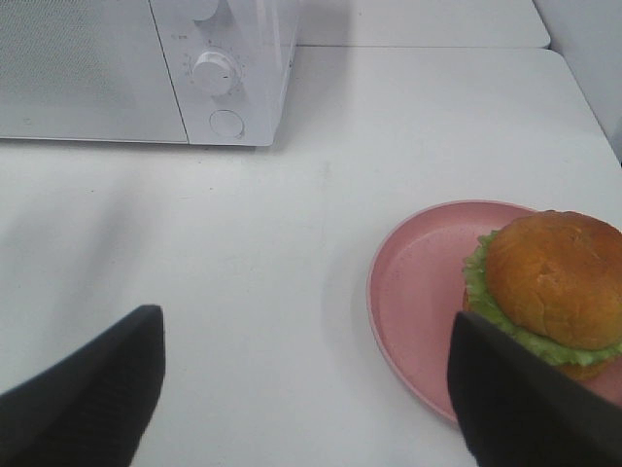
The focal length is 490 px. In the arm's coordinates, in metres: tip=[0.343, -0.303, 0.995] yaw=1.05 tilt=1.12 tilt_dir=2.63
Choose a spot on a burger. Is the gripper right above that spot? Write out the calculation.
Burger: pixel (549, 293)
Where the gripper would land: below the picture
Error right in the picture ≈ 0.127 m
Error up in the picture ≈ 0.089 m
Picture right, in the arm's axes = (cos(yaw), sin(yaw)) = (cos(1.05), sin(1.05)) = (0.498, 0.867)
Picture up, in the arm's axes = (-sin(yaw), cos(yaw)) = (-0.867, 0.498)
Move = error right × picture right + error up × picture up = 0.127 × (0.498, 0.867) + 0.089 × (-0.867, 0.498) = (-0.014, 0.154) m
Goal = tip + move = (0.343, -0.303) + (-0.014, 0.154) = (0.329, -0.149) m
Distance to move = √((-0.014)² + 0.154²) = 0.155 m
Lined up (within 0.02 m)? 0.155 ≥ 0.02, so no
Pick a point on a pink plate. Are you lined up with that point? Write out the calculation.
Pink plate: pixel (418, 282)
Where the gripper would land: below the picture
Error right in the picture ≈ 0.087 m
Error up in the picture ≈ 0.172 m
Picture right, in the arm's axes = (cos(yaw), sin(yaw)) = (cos(1.05), sin(1.05)) = (0.498, 0.867)
Picture up, in the arm's axes = (-sin(yaw), cos(yaw)) = (-0.867, 0.498)
Move = error right × picture right + error up × picture up = 0.087 × (0.498, 0.867) + 0.172 × (-0.867, 0.498) = (-0.106, 0.161) m
Goal = tip + move = (0.343, -0.303) + (-0.106, 0.161) = (0.237, -0.142) m
Distance to move = √((-0.106)² + 0.161²) = 0.193 m
Lined up (within 0.02 m)? 0.193 ≥ 0.02, so no
